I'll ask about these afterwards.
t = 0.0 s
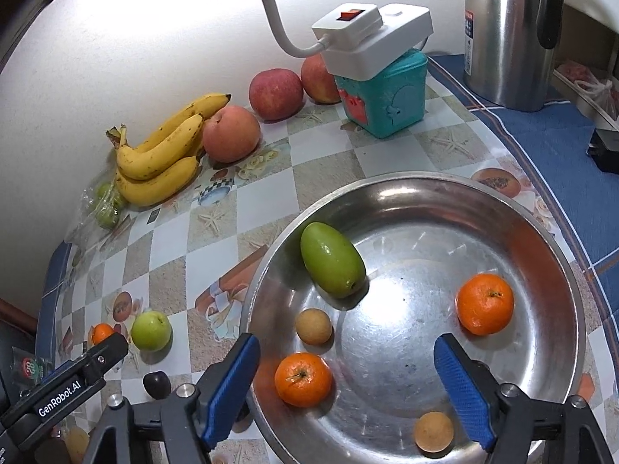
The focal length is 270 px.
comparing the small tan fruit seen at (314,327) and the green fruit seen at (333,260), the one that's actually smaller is the small tan fruit.
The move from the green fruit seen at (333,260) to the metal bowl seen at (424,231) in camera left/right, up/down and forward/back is 7 cm right, 2 cm up and 3 cm forward.
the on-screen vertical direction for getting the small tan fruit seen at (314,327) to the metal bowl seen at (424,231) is up
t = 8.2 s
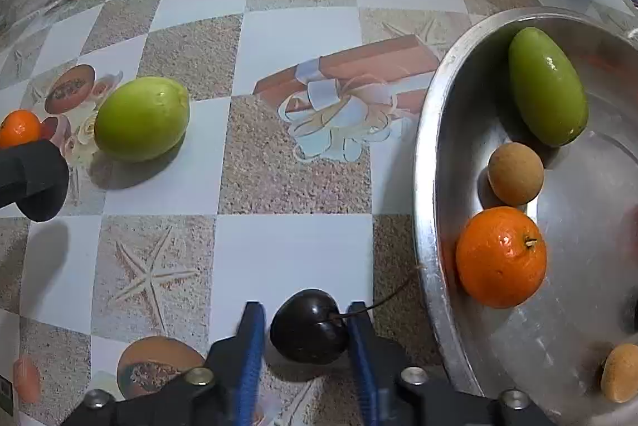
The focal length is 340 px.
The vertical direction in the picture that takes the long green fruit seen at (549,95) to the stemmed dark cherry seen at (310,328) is down.
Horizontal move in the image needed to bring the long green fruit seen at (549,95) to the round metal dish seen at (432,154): left.
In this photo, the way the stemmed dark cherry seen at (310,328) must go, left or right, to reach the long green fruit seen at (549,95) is right.
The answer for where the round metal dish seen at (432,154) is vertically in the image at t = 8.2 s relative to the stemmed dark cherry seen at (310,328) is up.
